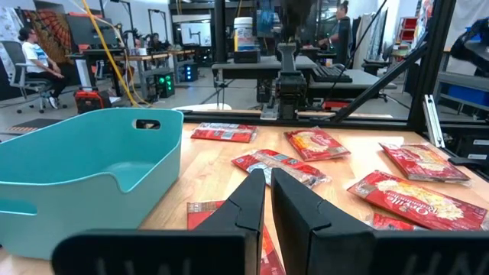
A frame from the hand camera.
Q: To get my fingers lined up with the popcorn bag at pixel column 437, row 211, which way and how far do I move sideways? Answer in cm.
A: 26.6 cm right
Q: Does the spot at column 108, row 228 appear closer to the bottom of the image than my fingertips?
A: yes
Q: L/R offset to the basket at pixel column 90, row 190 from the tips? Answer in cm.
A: 16.6 cm left
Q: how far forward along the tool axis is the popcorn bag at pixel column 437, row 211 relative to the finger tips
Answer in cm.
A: 20.3 cm
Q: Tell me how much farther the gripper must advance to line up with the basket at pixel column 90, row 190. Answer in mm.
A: 116 mm
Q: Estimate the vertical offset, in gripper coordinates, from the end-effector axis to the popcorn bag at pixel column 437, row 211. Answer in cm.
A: 16.3 cm down
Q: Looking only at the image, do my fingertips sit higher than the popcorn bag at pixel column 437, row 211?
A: yes
